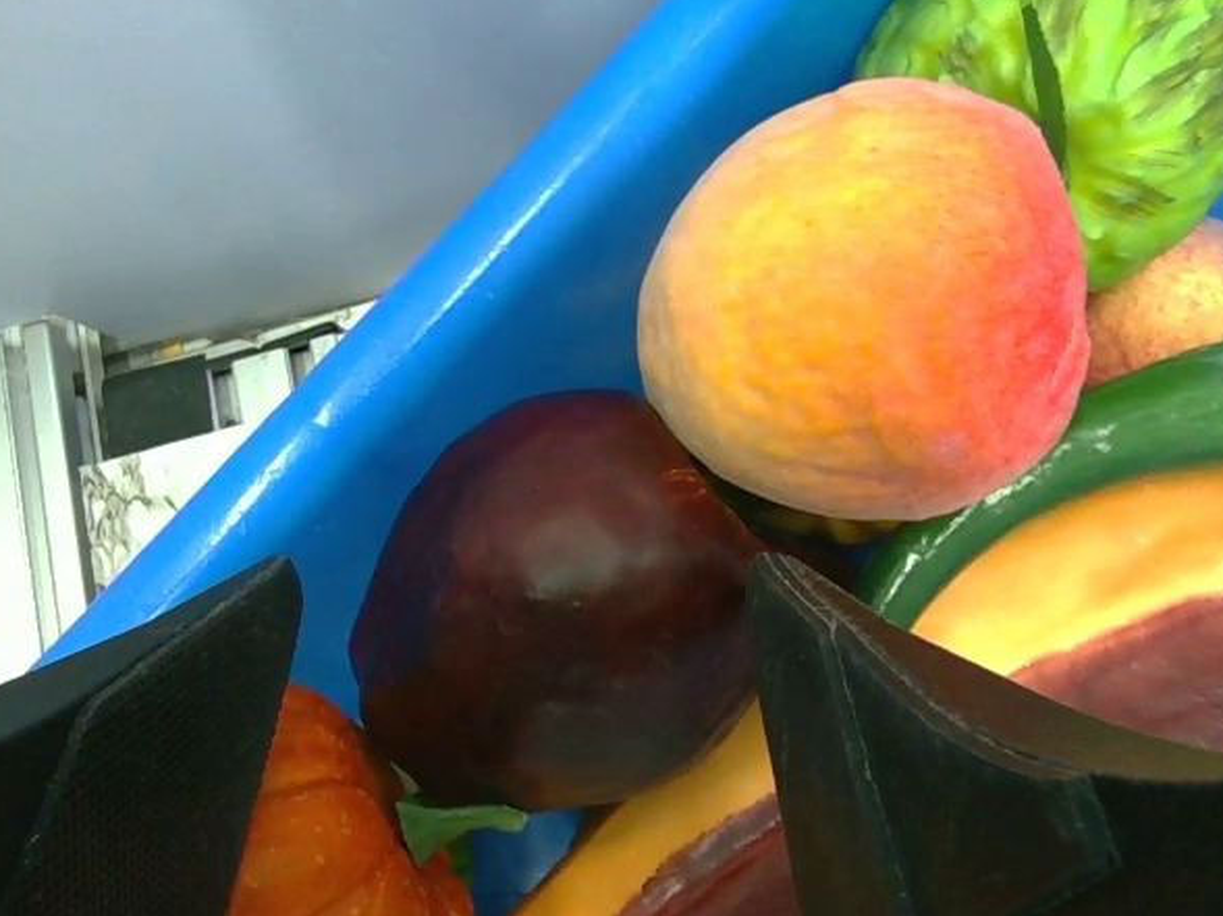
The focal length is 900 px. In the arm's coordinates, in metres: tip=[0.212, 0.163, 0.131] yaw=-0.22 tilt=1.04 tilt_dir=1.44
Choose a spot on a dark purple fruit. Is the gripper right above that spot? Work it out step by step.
Dark purple fruit: pixel (547, 644)
Spot straight below the gripper: (520, 575)
Error right in the image ≈ 0.007 m
Error up in the image ≈ -0.011 m
Image right, in the arm's axes = (cos(yaw), sin(yaw)) = (cos(-0.22), sin(-0.22)) = (0.976, -0.218)
Image up, in the arm's axes = (-sin(yaw), cos(yaw)) = (0.218, 0.976)
Move = error right × image right + error up × image up = 0.007 × (0.976, -0.218) + (-0.011) × (0.218, 0.976) = (0.004, -0.012) m
New position = tip + move = (0.212, 0.163) + (0.004, -0.012) = (0.216, 0.151) m
Distance to move = √(0.004² + (-0.012)²) = 0.013 m
Lined up (within 0.02 m)? 0.013 < 0.02, so yes
